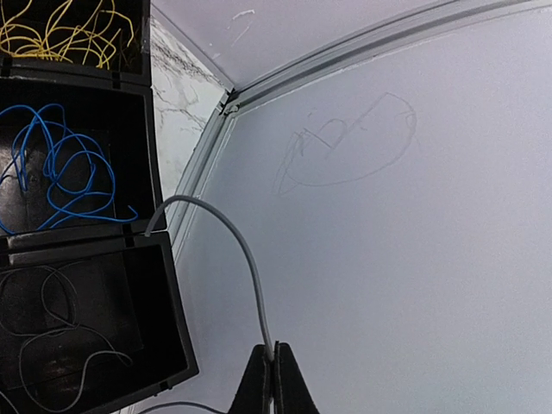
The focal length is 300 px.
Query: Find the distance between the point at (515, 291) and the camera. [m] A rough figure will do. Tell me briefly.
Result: Roughly 0.13 meters.
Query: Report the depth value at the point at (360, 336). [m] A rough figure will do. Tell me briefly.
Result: 0.18 meters from the camera.
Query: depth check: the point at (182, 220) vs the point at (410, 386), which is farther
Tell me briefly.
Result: The point at (182, 220), I'd say.
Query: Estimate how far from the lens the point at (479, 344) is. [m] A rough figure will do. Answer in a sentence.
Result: I'd estimate 0.13 meters.
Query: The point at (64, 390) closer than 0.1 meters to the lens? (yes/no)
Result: no
